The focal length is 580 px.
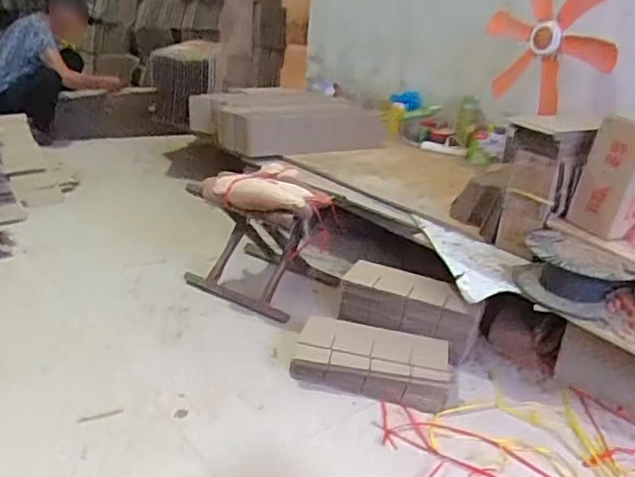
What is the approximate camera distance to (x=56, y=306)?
1463 mm

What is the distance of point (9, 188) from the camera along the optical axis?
188.1 centimetres

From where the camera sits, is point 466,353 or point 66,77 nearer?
point 466,353

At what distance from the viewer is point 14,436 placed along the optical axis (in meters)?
1.067

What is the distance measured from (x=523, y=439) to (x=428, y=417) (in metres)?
0.194

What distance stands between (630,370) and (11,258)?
1.648 m

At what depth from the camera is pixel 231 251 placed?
176.0cm

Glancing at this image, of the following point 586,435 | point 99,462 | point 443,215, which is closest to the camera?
point 99,462

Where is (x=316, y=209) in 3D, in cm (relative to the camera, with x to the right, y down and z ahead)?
(-0.1, -7.6, 150.4)

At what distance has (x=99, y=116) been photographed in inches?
107.02

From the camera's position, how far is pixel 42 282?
158.0 centimetres

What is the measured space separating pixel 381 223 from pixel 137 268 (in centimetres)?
71.5

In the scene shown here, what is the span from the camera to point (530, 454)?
3.674ft

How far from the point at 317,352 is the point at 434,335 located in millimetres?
294

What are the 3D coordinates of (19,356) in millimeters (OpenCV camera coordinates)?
(-628, 249, 1272)

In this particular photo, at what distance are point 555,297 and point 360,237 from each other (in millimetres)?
653

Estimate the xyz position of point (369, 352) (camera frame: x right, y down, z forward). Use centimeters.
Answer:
(11.7, 25.5, 128.8)

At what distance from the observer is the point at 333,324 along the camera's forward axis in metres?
1.373

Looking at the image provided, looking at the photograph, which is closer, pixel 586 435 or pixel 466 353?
pixel 586 435

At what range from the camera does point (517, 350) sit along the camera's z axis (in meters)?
1.408

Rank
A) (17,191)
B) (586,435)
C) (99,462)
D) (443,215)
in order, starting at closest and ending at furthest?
1. (99,462)
2. (586,435)
3. (443,215)
4. (17,191)

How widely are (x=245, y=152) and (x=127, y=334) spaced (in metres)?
0.878

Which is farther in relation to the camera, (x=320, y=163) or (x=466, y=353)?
(x=320, y=163)
